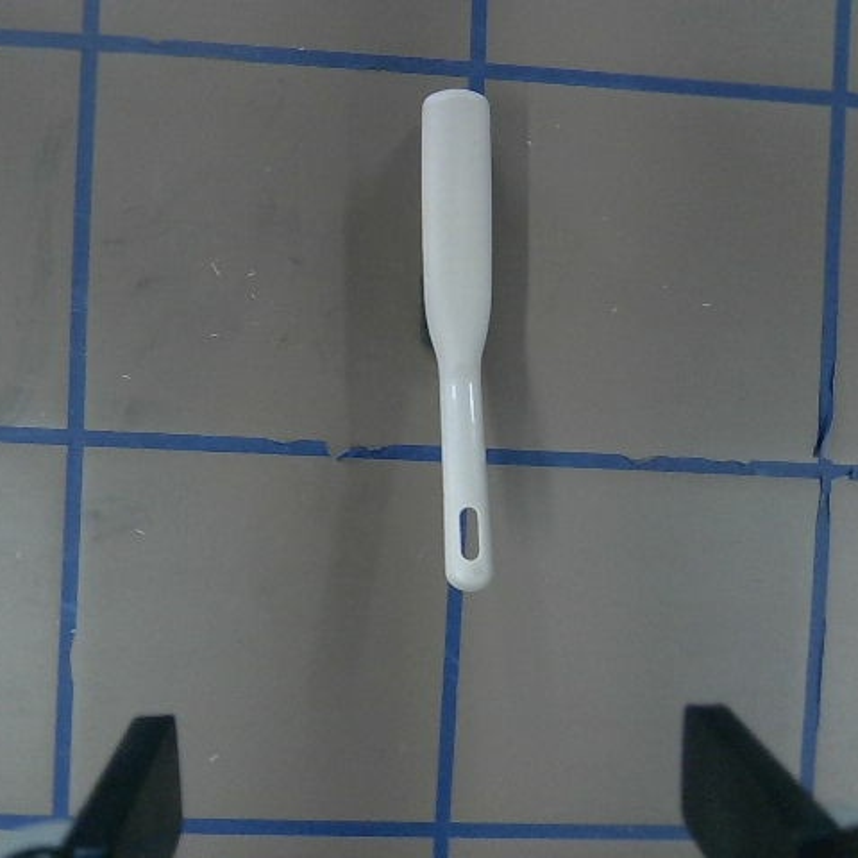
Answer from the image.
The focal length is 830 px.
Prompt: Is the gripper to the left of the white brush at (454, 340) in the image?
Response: yes

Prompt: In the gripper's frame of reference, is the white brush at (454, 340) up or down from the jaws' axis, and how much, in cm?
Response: up: 7.7

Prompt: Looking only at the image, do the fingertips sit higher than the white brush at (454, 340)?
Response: no

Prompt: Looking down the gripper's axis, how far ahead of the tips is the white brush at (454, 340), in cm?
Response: 31.0

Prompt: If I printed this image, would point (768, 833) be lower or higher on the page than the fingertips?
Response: lower

